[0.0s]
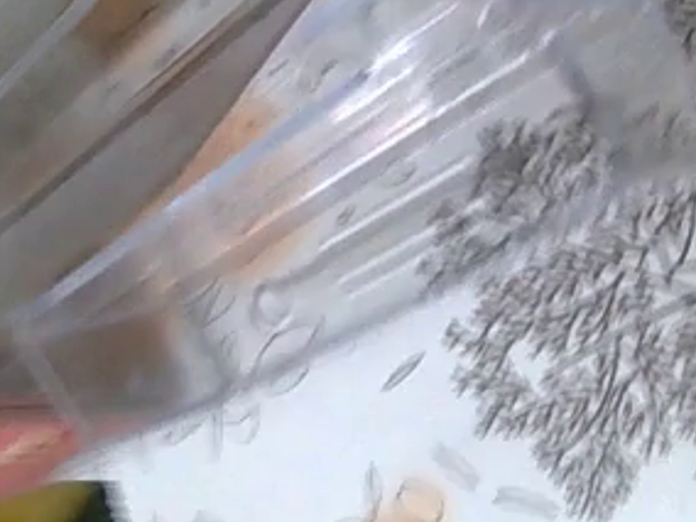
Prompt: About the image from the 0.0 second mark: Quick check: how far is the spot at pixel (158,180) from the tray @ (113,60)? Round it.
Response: 0.02 m

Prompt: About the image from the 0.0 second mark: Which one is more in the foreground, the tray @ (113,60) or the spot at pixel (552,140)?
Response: The spot at pixel (552,140)

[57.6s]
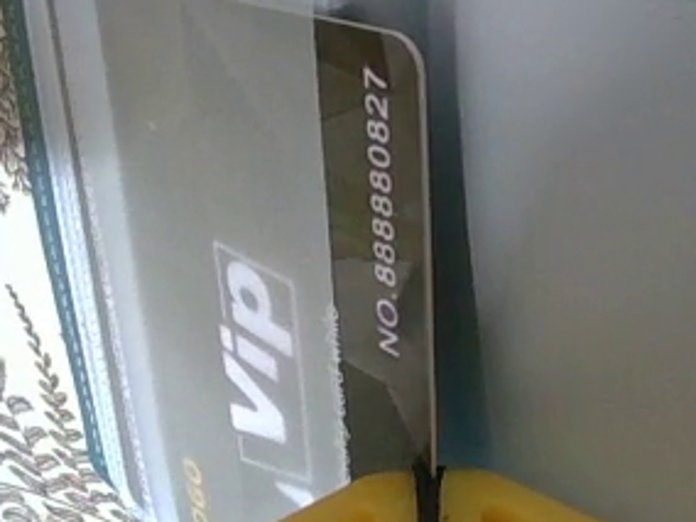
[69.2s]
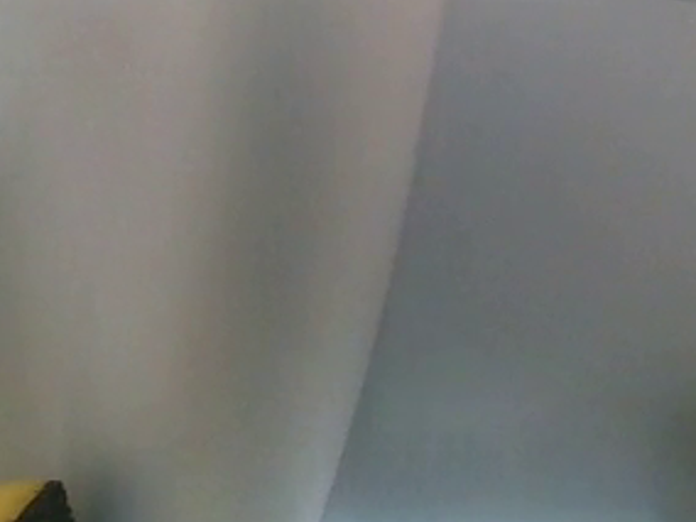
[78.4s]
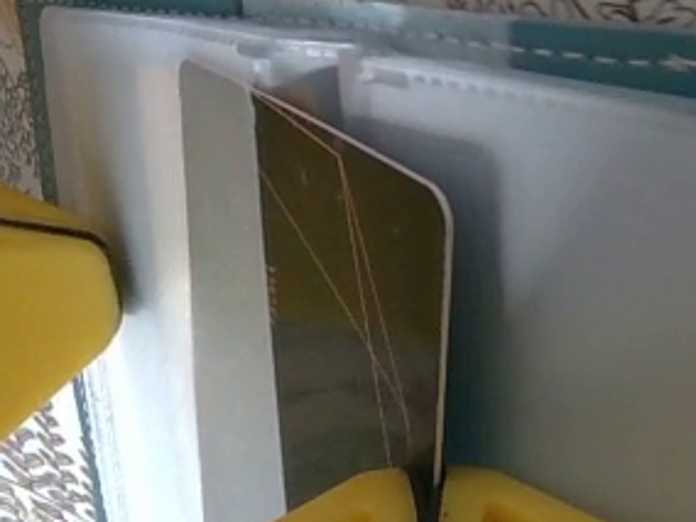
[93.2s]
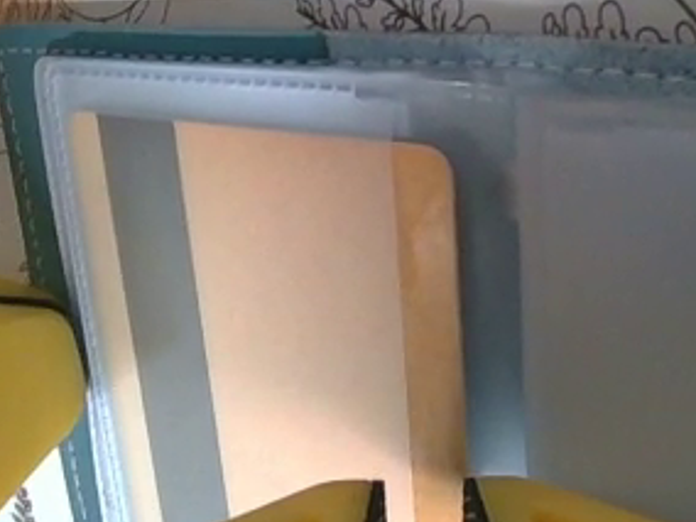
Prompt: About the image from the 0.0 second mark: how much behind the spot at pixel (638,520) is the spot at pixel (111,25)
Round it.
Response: 0.03 m

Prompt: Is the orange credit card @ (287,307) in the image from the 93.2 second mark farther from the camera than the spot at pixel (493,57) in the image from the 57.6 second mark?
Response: Yep

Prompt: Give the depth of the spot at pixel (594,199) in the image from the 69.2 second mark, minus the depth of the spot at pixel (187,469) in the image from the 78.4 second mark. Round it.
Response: -0.06 m

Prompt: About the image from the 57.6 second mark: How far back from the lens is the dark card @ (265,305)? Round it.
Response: 0.11 m

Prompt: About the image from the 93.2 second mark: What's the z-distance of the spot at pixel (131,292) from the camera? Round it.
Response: 0.12 m

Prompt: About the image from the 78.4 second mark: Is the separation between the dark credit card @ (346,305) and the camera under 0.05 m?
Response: Nope

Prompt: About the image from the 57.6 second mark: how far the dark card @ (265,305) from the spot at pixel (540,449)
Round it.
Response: 0.04 m

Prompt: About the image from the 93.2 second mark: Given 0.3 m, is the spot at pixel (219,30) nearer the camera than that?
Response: Yep

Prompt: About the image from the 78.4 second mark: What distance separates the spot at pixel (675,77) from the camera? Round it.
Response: 0.08 m

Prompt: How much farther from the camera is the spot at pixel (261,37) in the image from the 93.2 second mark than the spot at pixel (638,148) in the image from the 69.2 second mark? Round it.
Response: 0.02 m

